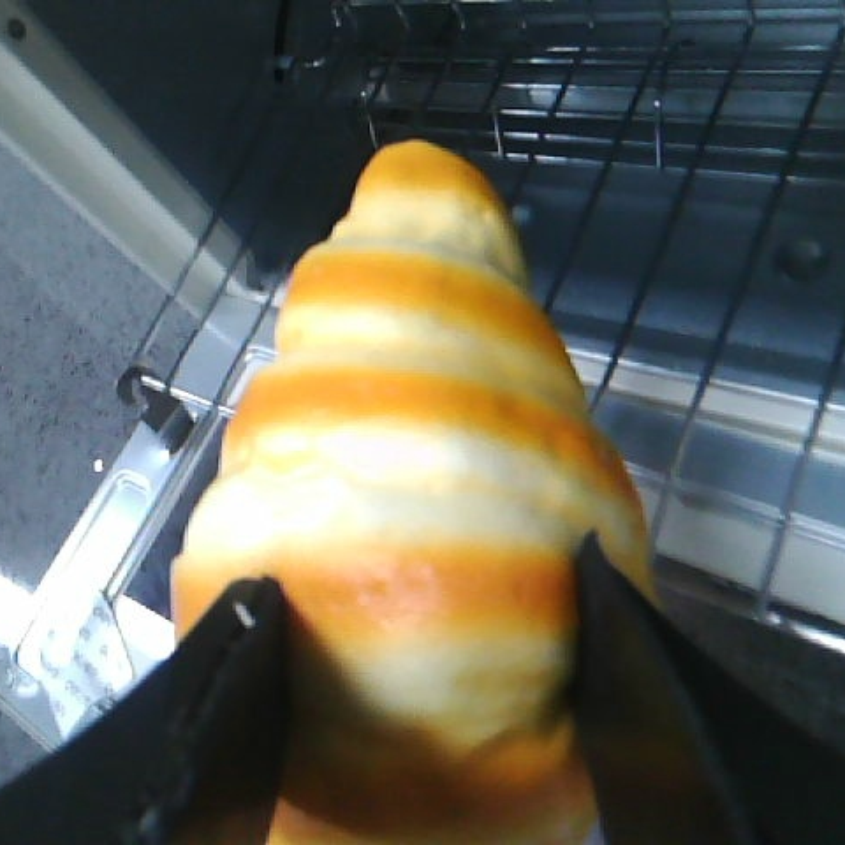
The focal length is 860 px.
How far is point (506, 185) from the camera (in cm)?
31.2
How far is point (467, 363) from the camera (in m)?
0.113
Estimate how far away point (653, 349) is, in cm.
25.2
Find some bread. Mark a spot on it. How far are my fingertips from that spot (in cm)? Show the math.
Where the fingertips would meet: at (430, 640), depth ≈ 11.7 cm
Bread: at (419, 474), depth ≈ 10.0 cm
Ahead = object depth - fingertip depth = 10.0 - 11.7 = -1.7 cm
Right of the fingertips ≈ -0.2 cm
Down from the fingertips ≈ -2.4 cm
Distance = √(ahead² + right² + down²) = √((-1.7)² + (-0.2)² + (-2.4)²) = 2.9 cm
